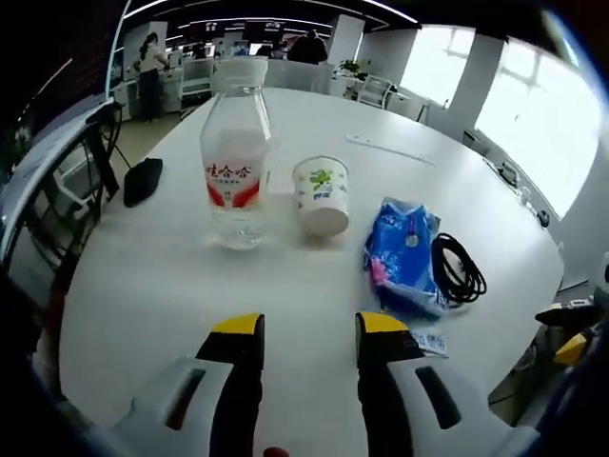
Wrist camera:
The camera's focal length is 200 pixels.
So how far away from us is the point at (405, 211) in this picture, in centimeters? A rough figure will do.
25cm

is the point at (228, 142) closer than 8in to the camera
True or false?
true

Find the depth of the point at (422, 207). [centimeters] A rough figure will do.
23cm

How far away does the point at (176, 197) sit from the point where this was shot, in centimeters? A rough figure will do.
23cm

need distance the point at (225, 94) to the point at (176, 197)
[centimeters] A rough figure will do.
19cm

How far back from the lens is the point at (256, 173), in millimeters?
136mm

